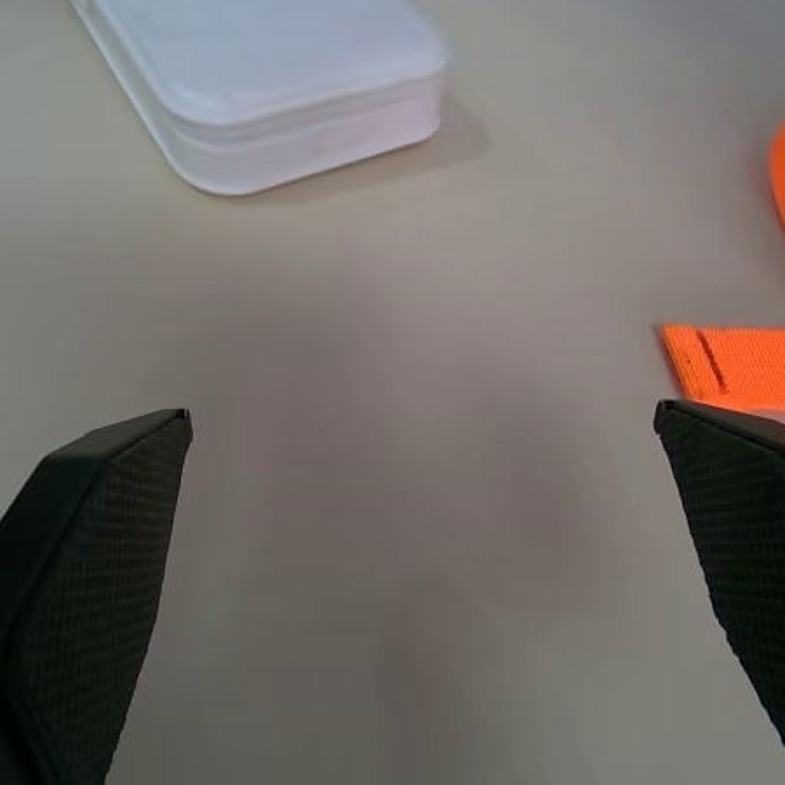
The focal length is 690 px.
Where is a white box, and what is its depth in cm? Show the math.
Pixel: (263, 72)
Opposite edges: (115, 72), (442, 72)
Size in the image = 442 - 115 = 327 px
Real size ~ 8.8 cm
Depth = focal length * real size / size in the image = 690 * 8.8 / 327 = 18.6 cm
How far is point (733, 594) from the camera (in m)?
0.082
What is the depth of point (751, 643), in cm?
7.8
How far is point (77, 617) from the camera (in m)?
0.065
